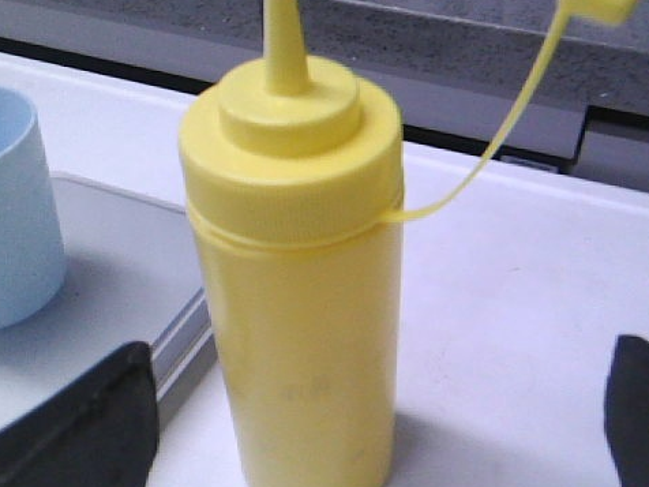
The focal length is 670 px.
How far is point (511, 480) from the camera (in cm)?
27.7
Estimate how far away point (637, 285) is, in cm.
36.7
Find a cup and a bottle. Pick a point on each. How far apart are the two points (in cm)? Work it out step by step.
Cup: pixel (6, 235), depth ≈ 25.8 cm
Bottle: pixel (291, 145), depth ≈ 16.4 cm
Difference in the image plane ≈ 12.4 cm
Depth difference = 25.8 − 16.4 = 9.4 cm
Straight-line distance = √(difference in the image plane² + depth difference²) = √(12.4² + 9.4²) = 15.6 cm
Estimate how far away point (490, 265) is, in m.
0.378
